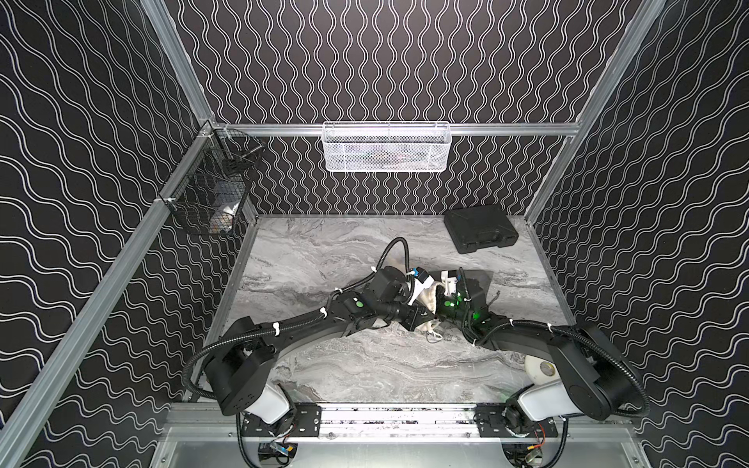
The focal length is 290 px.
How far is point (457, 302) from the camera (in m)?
0.73
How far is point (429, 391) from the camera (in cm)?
81.2
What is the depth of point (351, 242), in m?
1.15
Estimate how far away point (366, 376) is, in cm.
83.5
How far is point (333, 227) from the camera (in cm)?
120.1
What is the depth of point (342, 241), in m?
1.14
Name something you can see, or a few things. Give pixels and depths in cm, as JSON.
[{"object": "black plastic case", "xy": [470, 229], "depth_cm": 110.7}, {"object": "black wire basket", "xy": [222, 157], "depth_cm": 97.9}]
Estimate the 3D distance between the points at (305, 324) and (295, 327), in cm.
1.9
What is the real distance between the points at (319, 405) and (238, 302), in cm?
44.0
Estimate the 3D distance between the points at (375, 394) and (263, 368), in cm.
47.3
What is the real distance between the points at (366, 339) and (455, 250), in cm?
48.5
